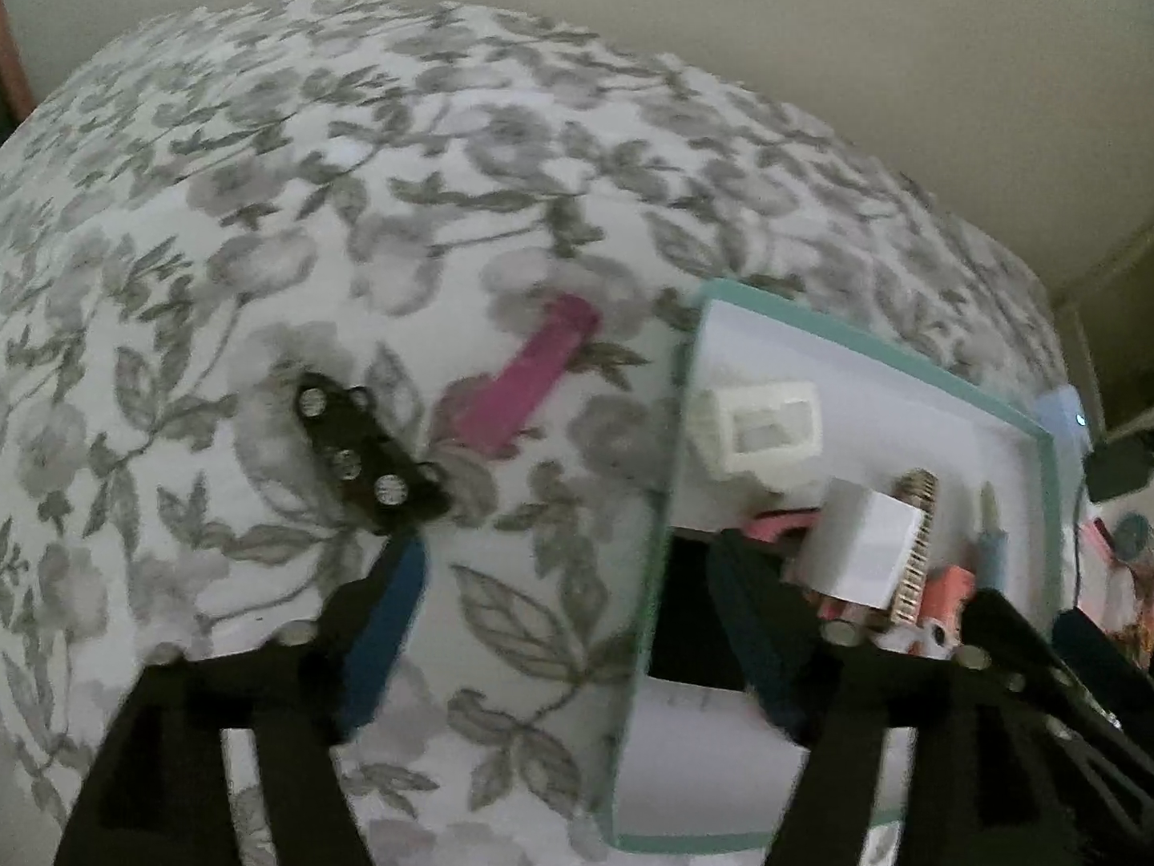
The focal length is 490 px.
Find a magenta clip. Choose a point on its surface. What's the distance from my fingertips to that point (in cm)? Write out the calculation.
Where the fingertips would meet: at (563, 537), depth ≈ 13.1 cm
Magenta clip: at (527, 380), depth ≈ 20.0 cm
Ahead = object depth − fingertip depth = 20.0 − 13.1 = 6.9 cm
Right of the fingertips ≈ -1.5 cm
Down from the fingertips ≈ -4.6 cm
Straight-line distance = √(ahead² + right² + down²) = √(6.9² + (-1.5)² + (-4.6)²) = 8.4 cm
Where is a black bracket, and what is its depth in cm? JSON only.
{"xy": [371, 456], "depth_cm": 15.5}
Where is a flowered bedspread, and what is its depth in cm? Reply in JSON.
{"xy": [247, 163], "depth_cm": 22.8}
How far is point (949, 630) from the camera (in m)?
0.16
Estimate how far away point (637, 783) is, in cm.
14.9
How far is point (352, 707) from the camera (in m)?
0.07
